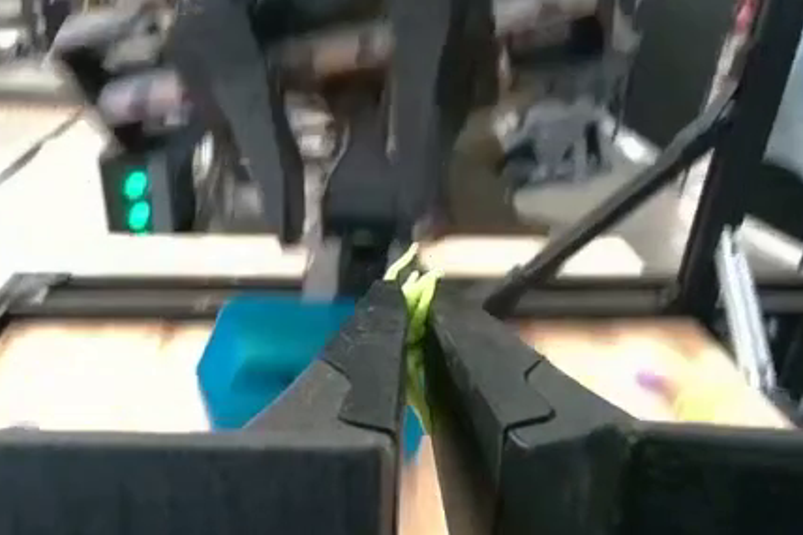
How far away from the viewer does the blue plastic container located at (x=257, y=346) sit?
0.556m.

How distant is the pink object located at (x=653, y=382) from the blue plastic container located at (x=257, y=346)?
0.372m.

